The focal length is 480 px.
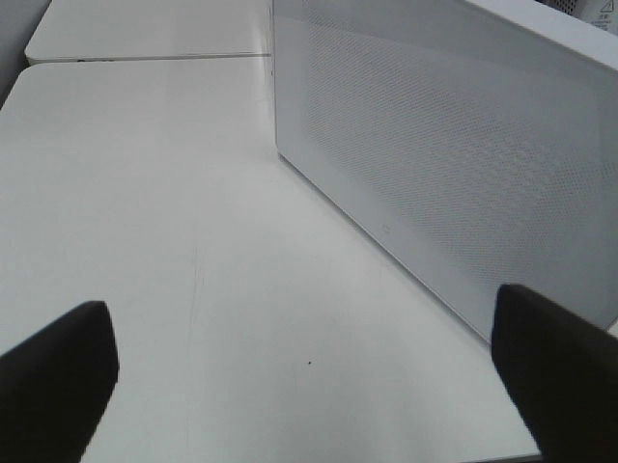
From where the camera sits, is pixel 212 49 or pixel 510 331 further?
pixel 212 49

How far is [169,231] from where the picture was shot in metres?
0.47

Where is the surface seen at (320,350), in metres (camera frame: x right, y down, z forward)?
(0.010, 0.114, 0.389)

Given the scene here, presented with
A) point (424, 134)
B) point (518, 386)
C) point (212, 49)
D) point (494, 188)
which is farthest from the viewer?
point (212, 49)

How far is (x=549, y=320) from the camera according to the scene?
0.322 feet

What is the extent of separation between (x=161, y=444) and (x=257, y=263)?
0.17 metres

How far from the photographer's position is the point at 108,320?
11.6cm

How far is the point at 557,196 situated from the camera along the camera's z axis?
27.1 centimetres

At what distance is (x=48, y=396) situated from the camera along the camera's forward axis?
92 mm

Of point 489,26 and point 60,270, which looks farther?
point 60,270

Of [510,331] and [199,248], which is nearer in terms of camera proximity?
[510,331]

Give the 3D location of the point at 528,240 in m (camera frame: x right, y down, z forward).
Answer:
(0.140, 0.019, 0.304)

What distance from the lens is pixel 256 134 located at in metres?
0.58

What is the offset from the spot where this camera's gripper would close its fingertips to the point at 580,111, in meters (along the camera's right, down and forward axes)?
(0.135, -0.081, 0.117)

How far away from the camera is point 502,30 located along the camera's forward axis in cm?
25.3

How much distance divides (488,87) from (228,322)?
27.1 centimetres

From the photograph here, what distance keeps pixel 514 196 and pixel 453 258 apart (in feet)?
0.30

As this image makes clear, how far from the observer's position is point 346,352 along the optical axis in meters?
0.39

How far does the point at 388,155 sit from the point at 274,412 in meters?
0.21

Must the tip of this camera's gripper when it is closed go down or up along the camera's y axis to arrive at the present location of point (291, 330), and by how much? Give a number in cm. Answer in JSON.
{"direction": "down", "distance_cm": 6.9}

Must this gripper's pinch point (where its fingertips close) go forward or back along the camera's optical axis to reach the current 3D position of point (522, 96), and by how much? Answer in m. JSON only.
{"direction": "forward", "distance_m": 0.140}

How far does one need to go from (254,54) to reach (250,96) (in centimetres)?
10.8

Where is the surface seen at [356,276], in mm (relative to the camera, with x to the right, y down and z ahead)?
(46, 61, 439)

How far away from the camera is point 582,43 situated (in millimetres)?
231

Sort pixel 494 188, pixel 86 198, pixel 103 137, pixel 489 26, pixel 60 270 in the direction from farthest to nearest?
pixel 103 137, pixel 86 198, pixel 60 270, pixel 494 188, pixel 489 26

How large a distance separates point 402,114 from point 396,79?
25 mm

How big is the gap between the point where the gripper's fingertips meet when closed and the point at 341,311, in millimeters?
301
